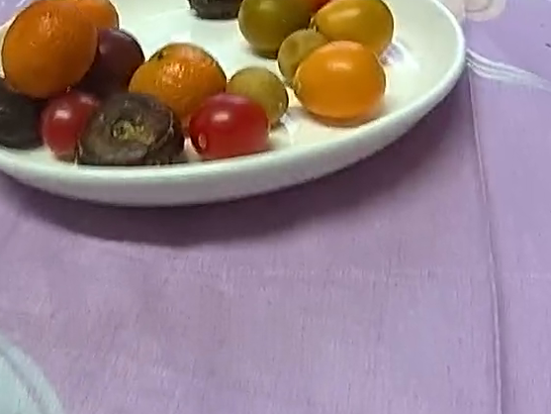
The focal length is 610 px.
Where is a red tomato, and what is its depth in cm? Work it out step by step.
Location: (229, 123)
Endpoints: (188, 131), (268, 119)
Size in pixels = √((268 - 188)² + (131 - 119)²) = 81 px
True size ≈ 3.2 cm
Distance = focal length × true size / size in pixels = 610 × 3.2 / 81 = 24.1 cm
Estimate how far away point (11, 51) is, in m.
0.227
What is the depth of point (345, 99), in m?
0.248
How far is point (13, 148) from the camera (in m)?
0.251
